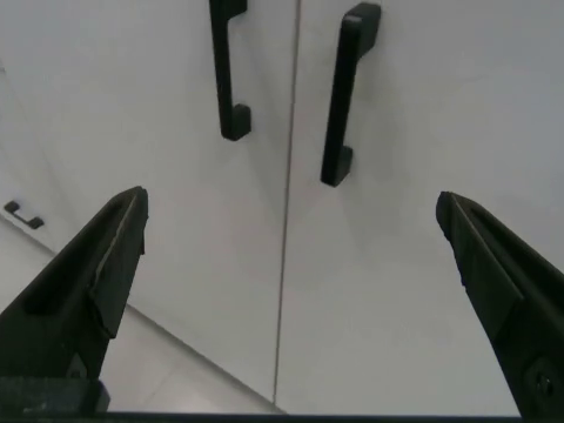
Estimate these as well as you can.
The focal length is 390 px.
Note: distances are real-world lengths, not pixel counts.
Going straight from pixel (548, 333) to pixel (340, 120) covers 171 millimetres.
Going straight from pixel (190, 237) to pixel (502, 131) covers 327 millimetres.
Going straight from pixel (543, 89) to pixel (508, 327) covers 144 millimetres.
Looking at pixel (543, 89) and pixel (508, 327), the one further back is pixel (543, 89).
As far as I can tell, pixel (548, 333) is 78 millimetres from the camera.
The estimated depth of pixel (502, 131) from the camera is 206 millimetres.
